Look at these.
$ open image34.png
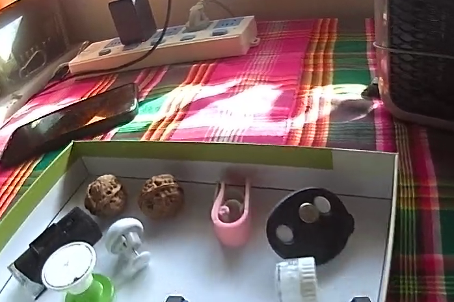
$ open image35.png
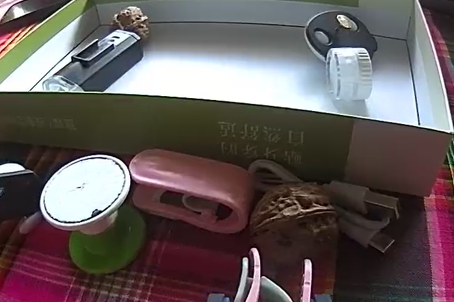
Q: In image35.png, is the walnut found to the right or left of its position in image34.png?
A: Right
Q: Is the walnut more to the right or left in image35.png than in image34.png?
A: Right
